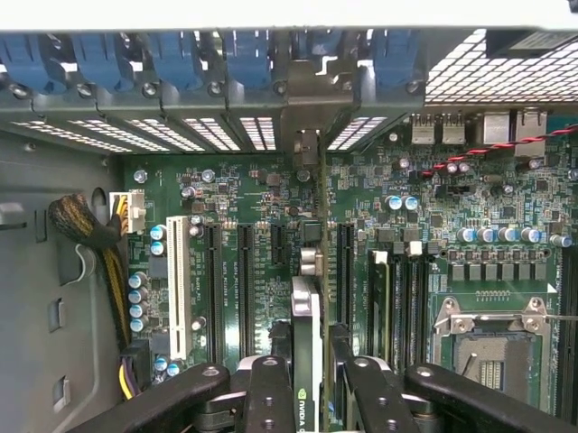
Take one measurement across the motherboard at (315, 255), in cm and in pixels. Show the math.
Real size ~ 27.6 cm
Endpoints: (128, 242), (561, 273)
Apparent size = sqrt((561 - 128)**2 + (273 - 242)**2) = 434 px
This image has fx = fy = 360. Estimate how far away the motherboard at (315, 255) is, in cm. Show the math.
Depth = focal length * real size / apparent size = 360 * 27.6 / 434 = 22.9 cm
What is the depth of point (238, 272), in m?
0.224
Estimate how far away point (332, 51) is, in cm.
10.6
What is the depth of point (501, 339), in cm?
22.6
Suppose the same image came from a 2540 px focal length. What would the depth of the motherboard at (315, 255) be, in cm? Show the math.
Depth = focal length * real size / apparent size = 2540 * 27.6 / 434 = 161.5 cm
